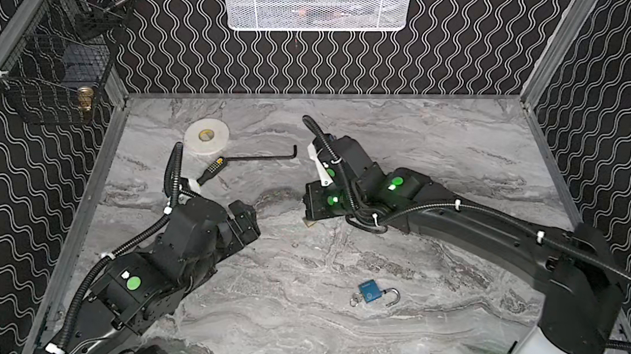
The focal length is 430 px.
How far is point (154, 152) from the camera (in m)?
1.098
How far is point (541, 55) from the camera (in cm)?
114.7
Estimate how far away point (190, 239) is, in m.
0.520
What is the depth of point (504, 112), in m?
1.192
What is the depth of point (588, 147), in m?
1.008
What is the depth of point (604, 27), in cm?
95.5
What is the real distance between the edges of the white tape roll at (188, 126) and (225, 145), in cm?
11.7
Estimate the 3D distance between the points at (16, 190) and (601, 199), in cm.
122.0
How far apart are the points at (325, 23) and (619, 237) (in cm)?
76.8
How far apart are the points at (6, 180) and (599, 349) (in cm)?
93.6
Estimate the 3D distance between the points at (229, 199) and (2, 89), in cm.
49.7
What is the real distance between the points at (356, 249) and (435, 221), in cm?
41.8
